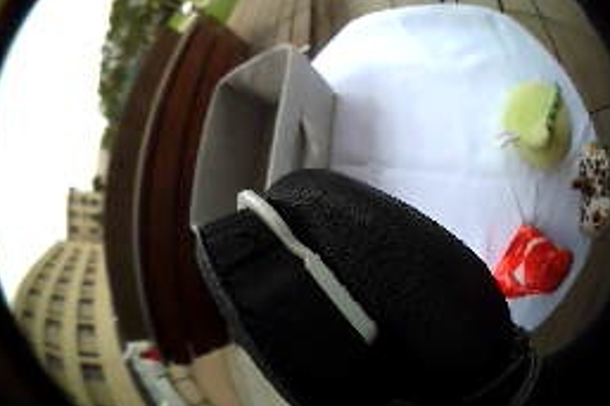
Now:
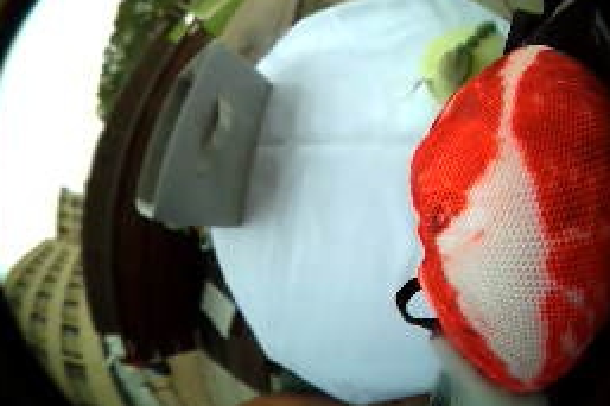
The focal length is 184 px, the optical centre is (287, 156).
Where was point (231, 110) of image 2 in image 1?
[313, 132]
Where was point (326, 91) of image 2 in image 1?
[404, 113]
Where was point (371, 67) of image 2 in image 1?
[445, 95]
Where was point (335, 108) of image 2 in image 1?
[415, 132]
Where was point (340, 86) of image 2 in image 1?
[418, 110]
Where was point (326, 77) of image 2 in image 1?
[402, 97]
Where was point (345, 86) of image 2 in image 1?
[422, 111]
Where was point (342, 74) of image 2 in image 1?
[419, 98]
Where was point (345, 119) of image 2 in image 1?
[425, 145]
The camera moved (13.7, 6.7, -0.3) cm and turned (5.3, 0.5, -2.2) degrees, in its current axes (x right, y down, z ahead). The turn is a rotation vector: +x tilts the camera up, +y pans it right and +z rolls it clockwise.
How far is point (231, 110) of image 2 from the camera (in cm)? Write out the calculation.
In image 1: (313, 132)
Lens distortion: small
Corrected for the turn = (313, 132) rotated by (-5.3, -0.5, 2.2) degrees = (312, 150)
Disparity in x = 312 - 231 = 81 px
Pixels from centre = 312 - 287 = 25 px
Depth = (focal length * move right - pixels from centre * move ahead) / disparity = (184 * 13.7 - 25 * (-0.3)) / 81 = (2520.8 - (-7.5)) / 81 = 2528.3 / 81 = 31.2 cm
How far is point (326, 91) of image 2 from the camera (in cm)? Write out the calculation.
In image 1: (404, 113)
Lens distortion: too large to triangulate
Estimated depth ~ 29.1 cm
